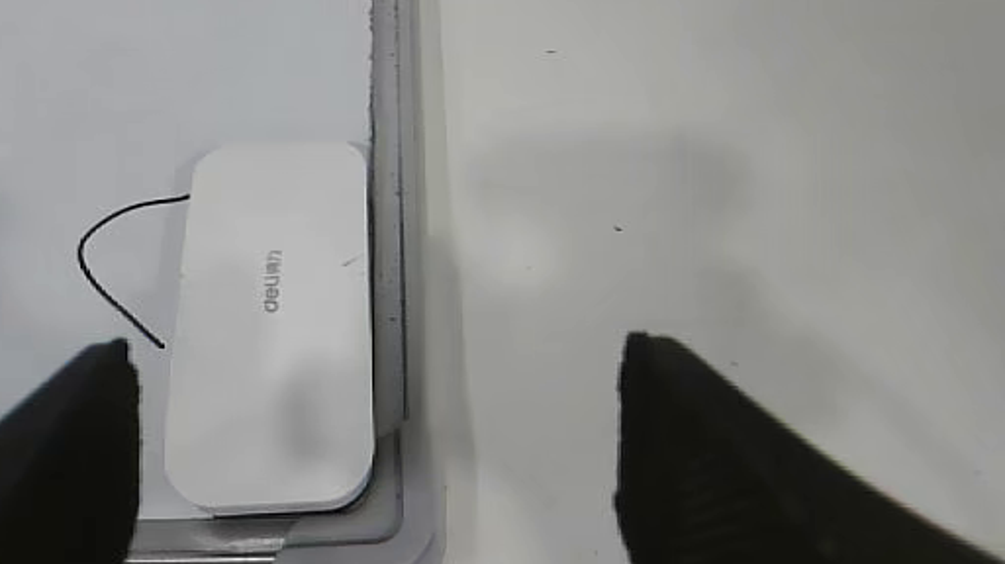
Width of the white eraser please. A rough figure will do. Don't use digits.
Six centimetres

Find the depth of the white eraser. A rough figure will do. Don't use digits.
Thirty centimetres

